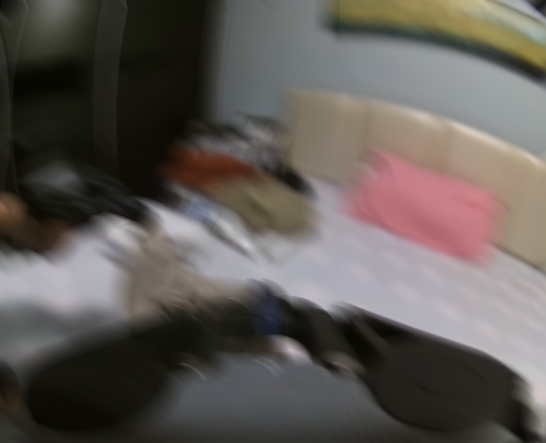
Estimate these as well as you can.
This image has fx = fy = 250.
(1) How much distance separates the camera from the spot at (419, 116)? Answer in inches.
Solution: 39.5 inches
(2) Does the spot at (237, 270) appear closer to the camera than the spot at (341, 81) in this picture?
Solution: yes
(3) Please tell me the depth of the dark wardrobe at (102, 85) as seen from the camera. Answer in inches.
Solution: 45.8 inches
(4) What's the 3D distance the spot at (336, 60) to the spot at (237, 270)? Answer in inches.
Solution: 52.3 inches
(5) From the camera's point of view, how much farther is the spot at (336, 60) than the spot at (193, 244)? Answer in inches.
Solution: 22.3 inches
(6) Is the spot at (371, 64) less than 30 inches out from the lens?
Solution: no
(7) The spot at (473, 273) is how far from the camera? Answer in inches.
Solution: 28.5 inches
